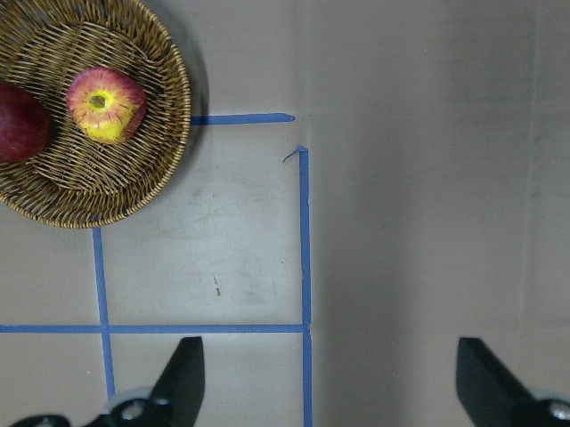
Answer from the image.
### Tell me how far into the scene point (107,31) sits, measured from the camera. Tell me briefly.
About 0.433 m from the camera.

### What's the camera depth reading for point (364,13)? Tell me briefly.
0.421 m.

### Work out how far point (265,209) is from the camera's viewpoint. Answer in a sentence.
It's roughly 0.459 m from the lens.

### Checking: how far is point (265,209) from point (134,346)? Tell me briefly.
Close to 0.231 m.

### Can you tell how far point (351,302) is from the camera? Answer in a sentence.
That's 0.471 m.

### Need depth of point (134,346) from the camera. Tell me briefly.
Approximately 0.494 m.

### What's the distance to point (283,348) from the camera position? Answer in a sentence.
That's 0.485 m.

